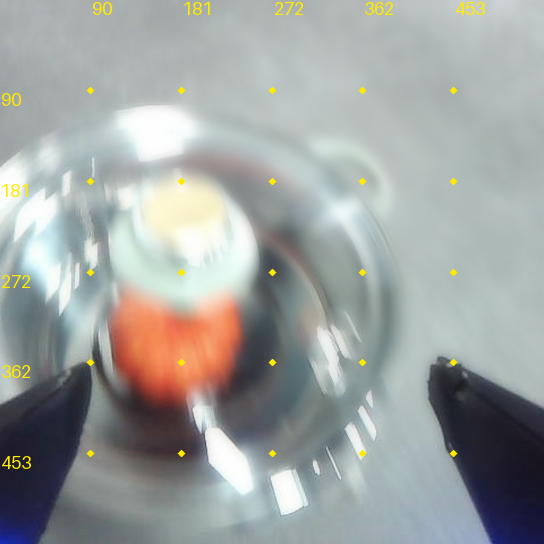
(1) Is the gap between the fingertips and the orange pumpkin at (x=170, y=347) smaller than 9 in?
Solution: Yes
